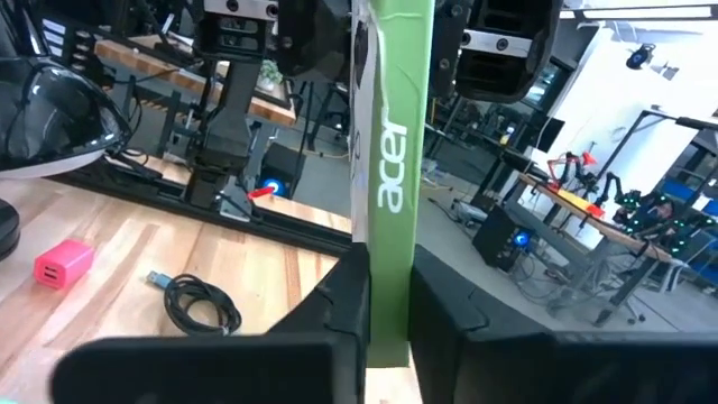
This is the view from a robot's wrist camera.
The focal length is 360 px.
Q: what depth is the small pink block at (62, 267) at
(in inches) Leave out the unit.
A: 14.3
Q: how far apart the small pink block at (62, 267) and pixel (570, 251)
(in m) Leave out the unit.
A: 3.303
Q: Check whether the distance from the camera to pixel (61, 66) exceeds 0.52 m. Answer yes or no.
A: no
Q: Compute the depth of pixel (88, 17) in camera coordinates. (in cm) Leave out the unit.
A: 137.6
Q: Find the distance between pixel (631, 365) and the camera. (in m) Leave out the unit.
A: 0.036
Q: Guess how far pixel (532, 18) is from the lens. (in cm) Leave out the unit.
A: 19.2
